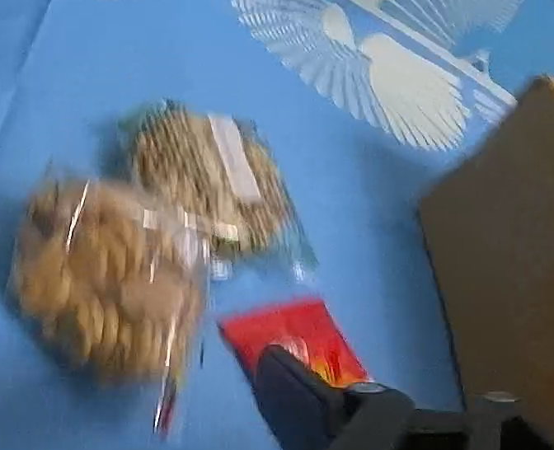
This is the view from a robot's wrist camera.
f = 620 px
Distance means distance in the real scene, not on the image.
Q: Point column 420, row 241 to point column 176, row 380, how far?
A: 23.7 cm or so.
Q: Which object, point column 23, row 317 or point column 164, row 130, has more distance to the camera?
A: Point column 164, row 130, I'd say.
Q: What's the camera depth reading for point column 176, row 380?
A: Looks like 20.8 cm.
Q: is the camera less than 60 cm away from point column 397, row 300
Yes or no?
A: yes
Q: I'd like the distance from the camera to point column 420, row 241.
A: The camera is 40.2 cm from point column 420, row 241.
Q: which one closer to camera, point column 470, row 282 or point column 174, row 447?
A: Closer: point column 174, row 447
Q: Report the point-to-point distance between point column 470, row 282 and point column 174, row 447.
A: About 21.1 cm.
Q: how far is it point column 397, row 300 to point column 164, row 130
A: About 16.4 cm.
